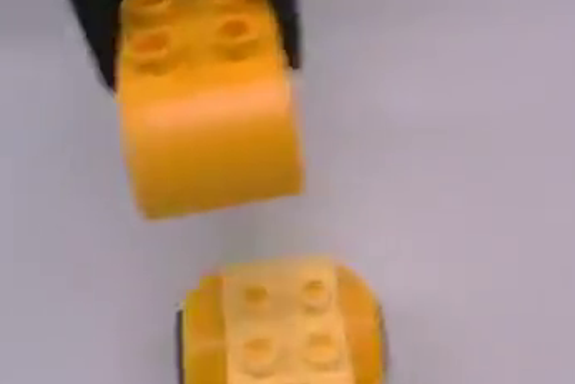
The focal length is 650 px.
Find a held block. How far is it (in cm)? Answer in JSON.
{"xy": [206, 100], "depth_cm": 11.9}
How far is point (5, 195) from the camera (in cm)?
23.9
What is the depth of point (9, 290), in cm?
21.4
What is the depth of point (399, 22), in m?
0.332
